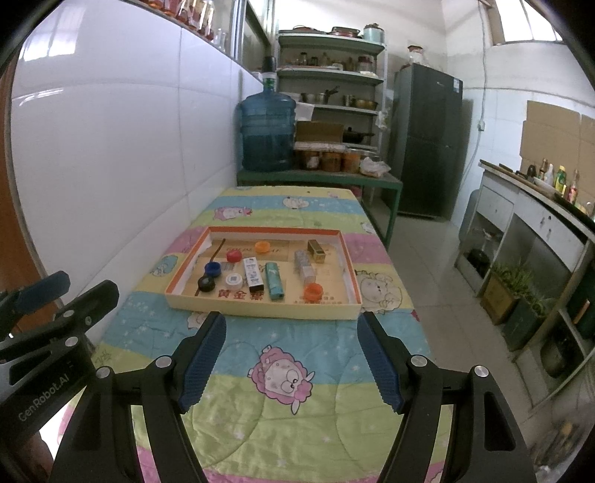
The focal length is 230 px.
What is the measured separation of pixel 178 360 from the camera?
0.073 m

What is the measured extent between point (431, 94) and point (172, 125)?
205.8 cm

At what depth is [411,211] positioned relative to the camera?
6.569ft

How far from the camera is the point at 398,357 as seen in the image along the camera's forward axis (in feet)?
0.251

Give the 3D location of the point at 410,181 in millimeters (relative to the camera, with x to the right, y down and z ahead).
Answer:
(1073, -674, 1836)

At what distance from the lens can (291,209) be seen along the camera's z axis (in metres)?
0.674

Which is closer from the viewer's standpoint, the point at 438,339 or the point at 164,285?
the point at 164,285

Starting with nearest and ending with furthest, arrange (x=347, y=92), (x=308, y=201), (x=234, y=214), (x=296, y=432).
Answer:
(x=296, y=432)
(x=234, y=214)
(x=308, y=201)
(x=347, y=92)

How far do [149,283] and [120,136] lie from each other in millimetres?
282

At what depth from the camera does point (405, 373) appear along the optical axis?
67mm

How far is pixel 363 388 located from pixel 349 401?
1.03 inches

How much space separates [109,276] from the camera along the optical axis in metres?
0.296

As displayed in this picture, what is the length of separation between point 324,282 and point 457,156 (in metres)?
2.224

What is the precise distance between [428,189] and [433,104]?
2.730 ft

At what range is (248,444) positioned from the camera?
6.83 inches

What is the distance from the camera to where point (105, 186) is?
0.884 feet

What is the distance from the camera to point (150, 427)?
1.64 inches

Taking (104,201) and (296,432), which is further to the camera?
(104,201)

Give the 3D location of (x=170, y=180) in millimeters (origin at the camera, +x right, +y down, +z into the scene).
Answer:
(-299, -180, 478)

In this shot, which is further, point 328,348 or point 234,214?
point 234,214

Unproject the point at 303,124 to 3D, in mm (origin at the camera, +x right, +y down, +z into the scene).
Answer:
(51, -659, 1027)

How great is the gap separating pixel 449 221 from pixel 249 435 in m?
2.546

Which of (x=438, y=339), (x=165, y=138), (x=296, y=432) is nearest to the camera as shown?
(x=296, y=432)
